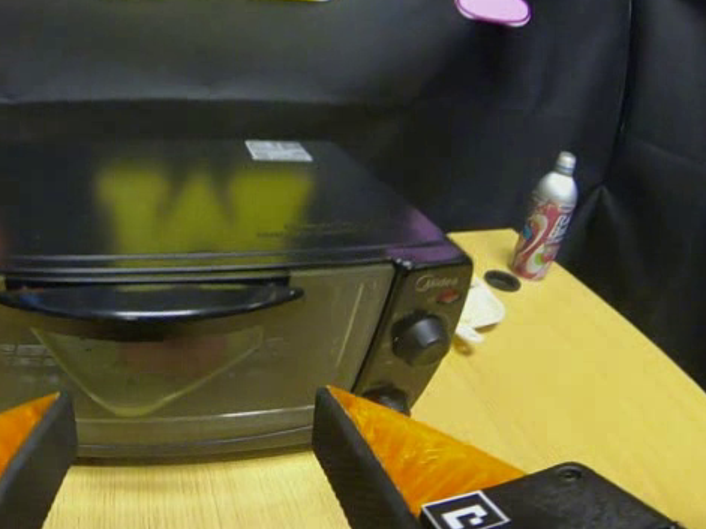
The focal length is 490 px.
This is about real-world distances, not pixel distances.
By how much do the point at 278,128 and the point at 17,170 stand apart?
15.89 inches

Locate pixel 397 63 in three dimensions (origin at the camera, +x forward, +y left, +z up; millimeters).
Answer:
(634, -80, 318)

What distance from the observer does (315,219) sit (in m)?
0.25

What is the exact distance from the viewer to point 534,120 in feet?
2.59

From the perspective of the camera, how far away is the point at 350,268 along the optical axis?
0.22m

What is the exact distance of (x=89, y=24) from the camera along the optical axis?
43.5cm

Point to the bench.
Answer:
[600,405]

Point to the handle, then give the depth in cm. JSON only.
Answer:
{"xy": [147, 301], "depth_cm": 17.8}

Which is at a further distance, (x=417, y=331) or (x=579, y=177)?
(x=579, y=177)

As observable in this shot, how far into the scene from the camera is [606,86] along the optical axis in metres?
0.83

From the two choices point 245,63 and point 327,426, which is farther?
point 245,63

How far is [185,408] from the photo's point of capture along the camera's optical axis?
0.24 metres

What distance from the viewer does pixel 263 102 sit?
1.904ft

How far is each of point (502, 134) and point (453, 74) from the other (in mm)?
160

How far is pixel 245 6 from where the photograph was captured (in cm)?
51.1

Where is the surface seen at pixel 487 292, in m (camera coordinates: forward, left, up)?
(0.512, -0.149, -0.038)

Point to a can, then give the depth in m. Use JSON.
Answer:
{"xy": [549, 219], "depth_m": 0.550}

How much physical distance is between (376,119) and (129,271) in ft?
1.83

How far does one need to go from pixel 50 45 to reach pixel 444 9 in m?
0.56

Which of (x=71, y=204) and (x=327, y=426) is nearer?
(x=327, y=426)
